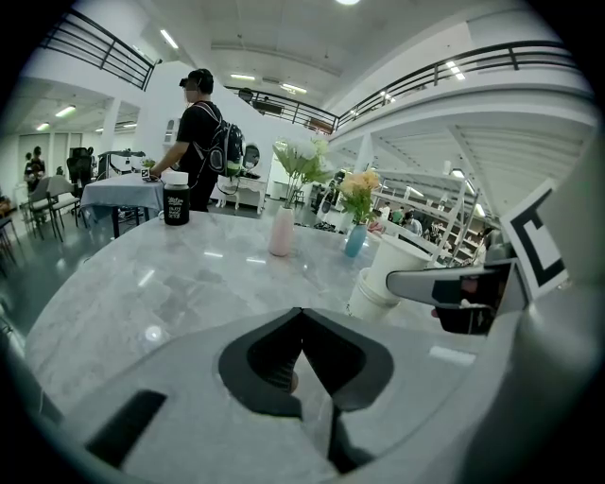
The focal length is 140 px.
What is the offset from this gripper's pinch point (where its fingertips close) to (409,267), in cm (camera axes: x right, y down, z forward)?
(10.5, -2.3, 1.9)

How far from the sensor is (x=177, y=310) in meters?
0.151

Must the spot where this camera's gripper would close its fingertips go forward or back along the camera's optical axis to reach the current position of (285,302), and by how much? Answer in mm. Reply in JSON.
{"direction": "forward", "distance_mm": 125}

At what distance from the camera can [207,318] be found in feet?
0.534

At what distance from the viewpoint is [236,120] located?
245.9 cm

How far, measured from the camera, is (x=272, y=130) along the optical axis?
2.905m

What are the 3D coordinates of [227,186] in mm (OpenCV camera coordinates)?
(-1631, -1116, 2788)

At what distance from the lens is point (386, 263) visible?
0.480 ft

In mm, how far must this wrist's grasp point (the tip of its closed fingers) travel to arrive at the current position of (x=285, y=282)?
184

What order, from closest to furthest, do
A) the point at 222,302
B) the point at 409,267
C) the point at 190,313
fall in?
1. the point at 409,267
2. the point at 190,313
3. the point at 222,302

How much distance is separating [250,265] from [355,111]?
5.115 metres

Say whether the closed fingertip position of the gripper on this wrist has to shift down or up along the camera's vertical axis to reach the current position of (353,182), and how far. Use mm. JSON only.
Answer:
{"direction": "up", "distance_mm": 223}

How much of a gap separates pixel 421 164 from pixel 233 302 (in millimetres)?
5154

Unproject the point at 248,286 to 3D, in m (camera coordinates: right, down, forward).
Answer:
(-0.100, 0.089, 0.244)

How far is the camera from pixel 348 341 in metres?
0.061

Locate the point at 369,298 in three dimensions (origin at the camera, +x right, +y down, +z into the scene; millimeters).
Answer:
(85, 77, 165)

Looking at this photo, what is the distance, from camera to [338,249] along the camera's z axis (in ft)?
1.732

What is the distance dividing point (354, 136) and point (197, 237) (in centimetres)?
413.4

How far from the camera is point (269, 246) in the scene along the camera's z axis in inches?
14.46

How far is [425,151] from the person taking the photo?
7.841 feet

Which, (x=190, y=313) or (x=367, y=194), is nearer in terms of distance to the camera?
(x=190, y=313)

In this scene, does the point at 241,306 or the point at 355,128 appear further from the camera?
the point at 355,128

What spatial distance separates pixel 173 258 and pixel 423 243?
2156 mm

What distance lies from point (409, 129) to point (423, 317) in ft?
10.098

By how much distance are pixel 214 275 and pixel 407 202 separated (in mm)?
2285

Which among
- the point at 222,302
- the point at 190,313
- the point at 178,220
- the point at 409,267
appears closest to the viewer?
the point at 409,267

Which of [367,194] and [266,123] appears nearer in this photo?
[367,194]
